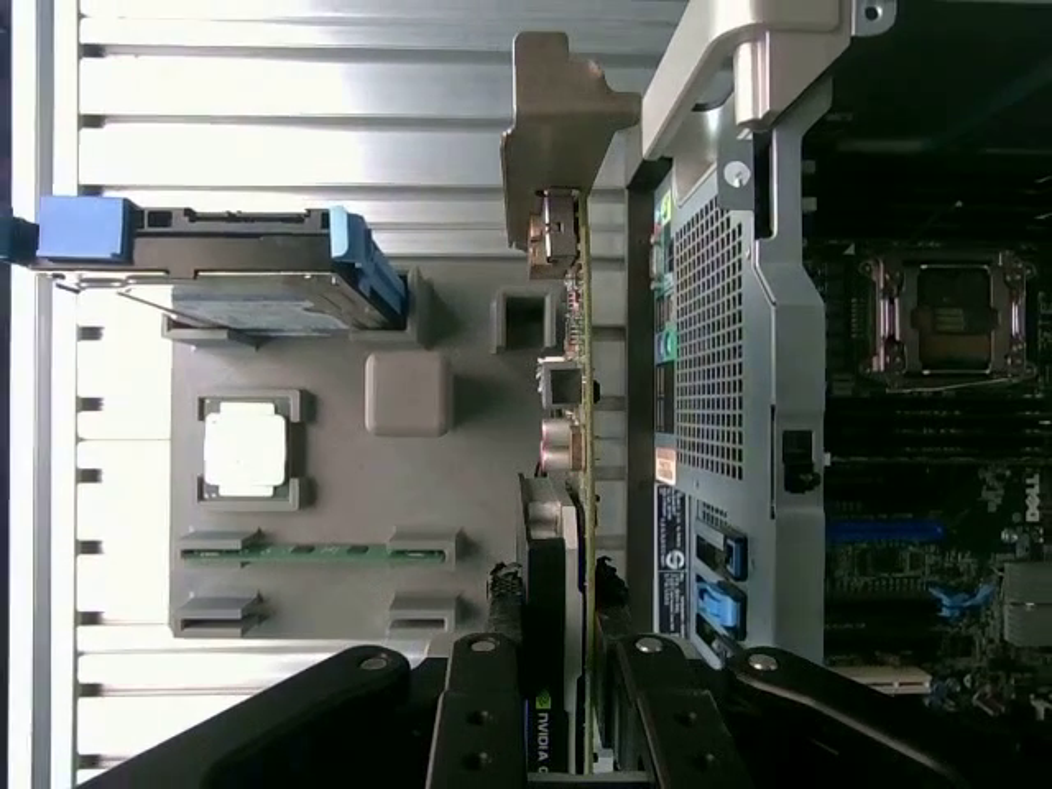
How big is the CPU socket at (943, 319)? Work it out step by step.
Actual span ≈ 8.7 cm
Edges: (872, 319), (1024, 319)
Span in the image = 1024 - 872 = 152 px
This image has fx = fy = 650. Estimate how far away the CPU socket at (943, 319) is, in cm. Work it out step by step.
Depth = focal length × actual span / span in the image = 650 × 8.7 / 152 = 37.2 cm
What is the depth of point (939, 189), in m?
0.357
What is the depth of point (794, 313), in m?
0.203
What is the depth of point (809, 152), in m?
0.349
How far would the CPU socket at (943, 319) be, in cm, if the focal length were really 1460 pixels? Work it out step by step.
Depth = focal length × actual span / span in the image = 1460 × 8.7 / 152 = 83.6 cm
